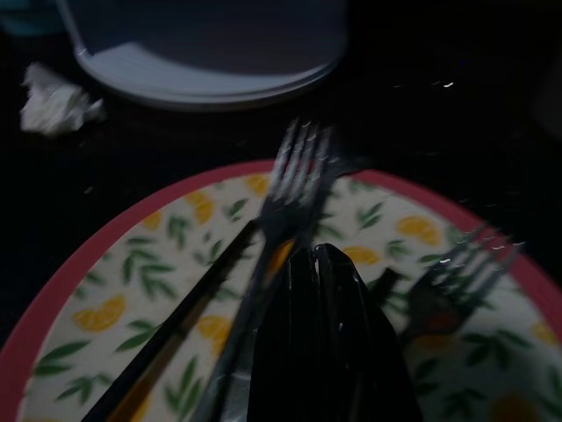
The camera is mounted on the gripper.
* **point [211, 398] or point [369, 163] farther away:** point [369, 163]
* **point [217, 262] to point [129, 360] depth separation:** 2.4 cm
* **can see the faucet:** N
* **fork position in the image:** [295, 176]
